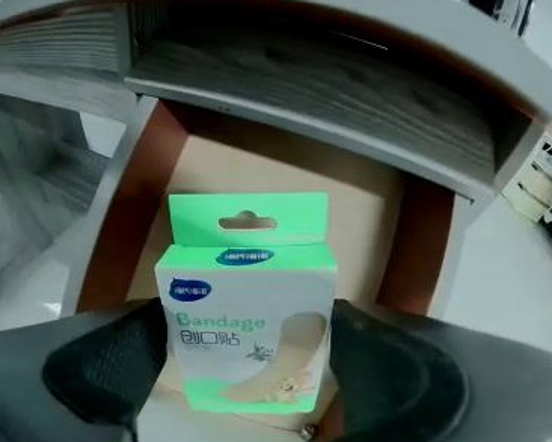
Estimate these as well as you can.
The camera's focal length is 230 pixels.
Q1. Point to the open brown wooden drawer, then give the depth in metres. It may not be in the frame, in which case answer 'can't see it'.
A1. column 109, row 233, 0.11 meters

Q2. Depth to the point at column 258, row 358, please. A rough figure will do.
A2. 0.08 meters

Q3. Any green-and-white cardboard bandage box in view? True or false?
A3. true

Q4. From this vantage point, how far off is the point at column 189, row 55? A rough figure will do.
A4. 0.11 meters

